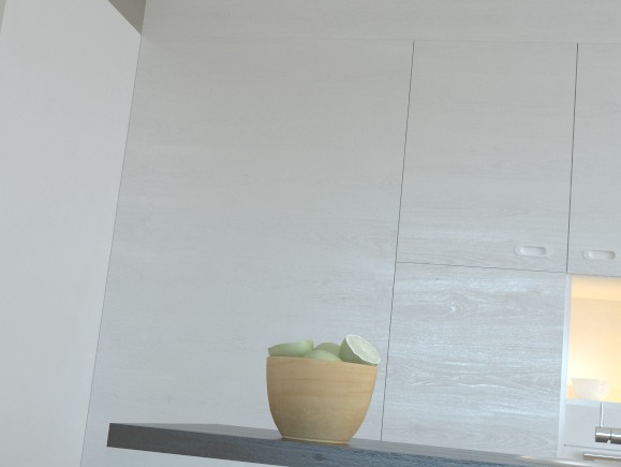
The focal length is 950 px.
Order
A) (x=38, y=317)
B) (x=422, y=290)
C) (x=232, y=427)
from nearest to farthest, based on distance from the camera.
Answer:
(x=232, y=427) → (x=38, y=317) → (x=422, y=290)

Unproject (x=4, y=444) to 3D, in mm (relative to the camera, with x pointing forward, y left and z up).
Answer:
(2995, 953, -659)

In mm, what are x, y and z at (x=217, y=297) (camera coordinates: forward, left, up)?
(3537, 346, -239)

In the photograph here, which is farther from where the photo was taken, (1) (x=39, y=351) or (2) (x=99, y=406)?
(2) (x=99, y=406)

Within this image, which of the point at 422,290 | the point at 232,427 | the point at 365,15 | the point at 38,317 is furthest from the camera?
the point at 365,15

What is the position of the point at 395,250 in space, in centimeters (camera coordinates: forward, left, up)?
(343, -31, -6)

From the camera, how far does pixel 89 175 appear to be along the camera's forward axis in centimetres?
345

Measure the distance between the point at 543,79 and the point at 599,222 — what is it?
1.85ft

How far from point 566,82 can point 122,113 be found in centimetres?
168

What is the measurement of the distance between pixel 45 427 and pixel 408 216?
57.4 inches

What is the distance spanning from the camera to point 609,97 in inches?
133

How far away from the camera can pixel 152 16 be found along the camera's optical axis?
12.5 feet

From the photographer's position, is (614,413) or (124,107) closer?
(614,413)

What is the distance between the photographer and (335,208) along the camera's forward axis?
3510 millimetres

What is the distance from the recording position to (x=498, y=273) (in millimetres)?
3338

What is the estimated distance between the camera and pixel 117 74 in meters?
3.63

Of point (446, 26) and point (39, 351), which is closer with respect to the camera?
point (39, 351)

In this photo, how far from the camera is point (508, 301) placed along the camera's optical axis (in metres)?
3.31

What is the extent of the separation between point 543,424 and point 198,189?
1525 mm

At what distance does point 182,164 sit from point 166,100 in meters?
0.28

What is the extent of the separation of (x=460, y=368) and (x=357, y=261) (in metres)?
0.53

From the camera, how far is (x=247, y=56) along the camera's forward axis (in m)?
3.71

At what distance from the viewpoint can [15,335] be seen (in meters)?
3.02
